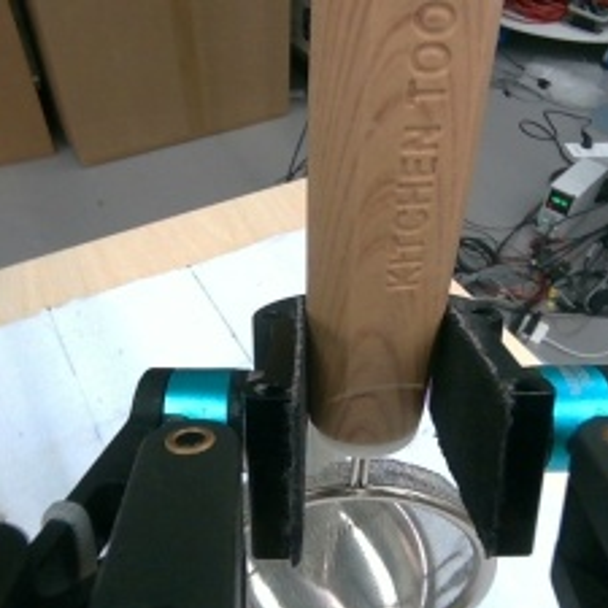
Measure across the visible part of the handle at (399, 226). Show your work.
True size: about 2.3 cm
Endpoints: (310, 224), (461, 229)
Size in pixels = sqrt((461 - 310)^2 + (229 - 224)^2) = 151 px
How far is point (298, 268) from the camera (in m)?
0.556
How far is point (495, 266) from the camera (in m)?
1.616
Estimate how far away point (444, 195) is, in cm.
8.3
